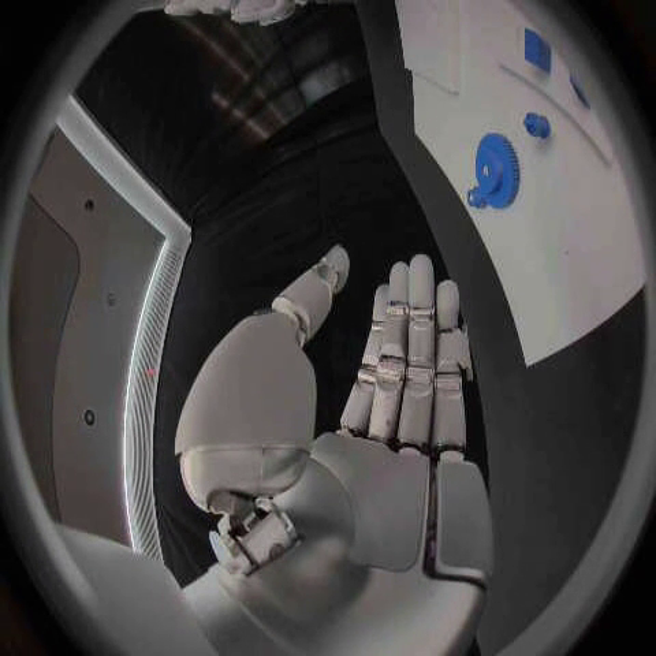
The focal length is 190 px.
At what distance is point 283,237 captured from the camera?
2.944ft

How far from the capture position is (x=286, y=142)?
3.474ft

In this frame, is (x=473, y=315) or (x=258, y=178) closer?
(x=473, y=315)

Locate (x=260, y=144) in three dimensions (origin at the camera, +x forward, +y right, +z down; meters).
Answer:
(1.020, -0.503, -1.053)

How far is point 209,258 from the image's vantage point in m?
1.102

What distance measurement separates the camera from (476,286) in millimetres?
216

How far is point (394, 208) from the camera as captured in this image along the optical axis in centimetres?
73.7

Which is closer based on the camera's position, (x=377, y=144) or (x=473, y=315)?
(x=473, y=315)

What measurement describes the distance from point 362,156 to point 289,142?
57.8 cm

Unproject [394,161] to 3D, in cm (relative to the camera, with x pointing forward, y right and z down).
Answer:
(80.1, 33.2, -70.7)

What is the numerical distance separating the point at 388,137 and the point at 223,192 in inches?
54.19

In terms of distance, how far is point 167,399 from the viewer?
899 millimetres

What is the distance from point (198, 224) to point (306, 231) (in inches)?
48.28

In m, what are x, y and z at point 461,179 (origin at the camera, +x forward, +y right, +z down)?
(0.183, 0.175, -0.161)

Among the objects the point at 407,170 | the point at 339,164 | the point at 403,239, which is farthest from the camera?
the point at 339,164

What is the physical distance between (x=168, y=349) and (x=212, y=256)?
62.5 centimetres

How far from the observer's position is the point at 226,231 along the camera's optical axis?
1117mm

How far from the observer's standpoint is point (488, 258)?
175 mm

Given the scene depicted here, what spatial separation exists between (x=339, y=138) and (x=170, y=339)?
162.7cm

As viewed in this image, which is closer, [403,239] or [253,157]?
[403,239]

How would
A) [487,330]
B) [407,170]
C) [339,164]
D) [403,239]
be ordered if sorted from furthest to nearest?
[339,164] > [403,239] > [407,170] > [487,330]

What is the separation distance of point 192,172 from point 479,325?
181.3 centimetres

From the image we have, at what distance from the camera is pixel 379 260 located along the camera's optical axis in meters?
0.695
